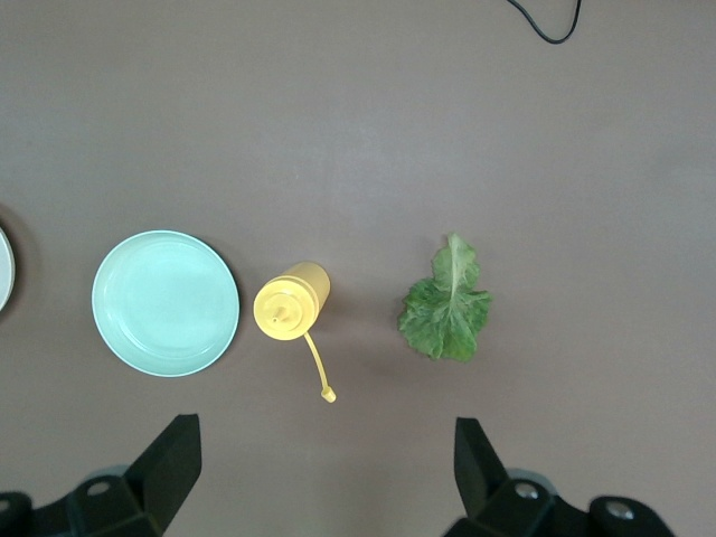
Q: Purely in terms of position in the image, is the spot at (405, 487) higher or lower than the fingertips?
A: lower
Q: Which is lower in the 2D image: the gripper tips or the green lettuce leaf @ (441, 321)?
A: the gripper tips
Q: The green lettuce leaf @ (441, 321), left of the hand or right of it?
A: right
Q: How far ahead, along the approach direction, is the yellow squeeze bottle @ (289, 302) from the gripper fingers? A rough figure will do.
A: roughly 26cm
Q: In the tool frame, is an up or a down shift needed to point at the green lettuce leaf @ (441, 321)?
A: down
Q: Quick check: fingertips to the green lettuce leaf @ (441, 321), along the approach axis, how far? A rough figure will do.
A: roughly 41cm
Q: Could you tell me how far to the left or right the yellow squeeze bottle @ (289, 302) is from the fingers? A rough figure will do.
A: left: 6cm
